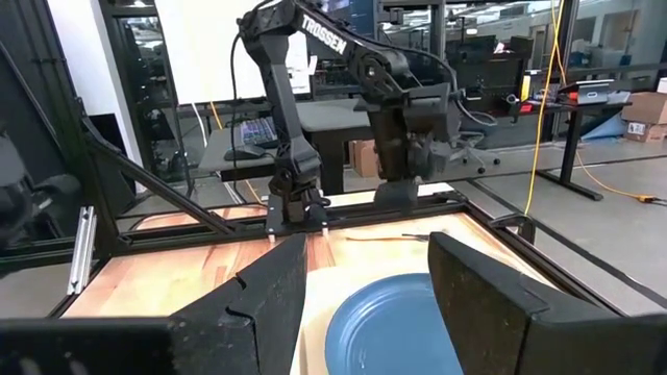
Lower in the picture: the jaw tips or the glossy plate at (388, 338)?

The glossy plate at (388, 338)

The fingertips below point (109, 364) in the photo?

No

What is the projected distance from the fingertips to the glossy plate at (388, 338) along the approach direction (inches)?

8.9 inches

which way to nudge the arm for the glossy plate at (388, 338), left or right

Right

